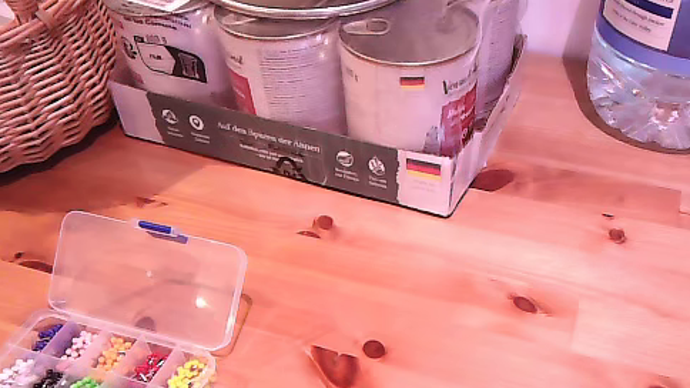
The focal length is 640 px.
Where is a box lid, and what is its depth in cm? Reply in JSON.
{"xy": [163, 281], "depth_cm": 44.8}
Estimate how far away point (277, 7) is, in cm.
45.8
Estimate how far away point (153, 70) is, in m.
0.508
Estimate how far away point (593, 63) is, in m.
0.554
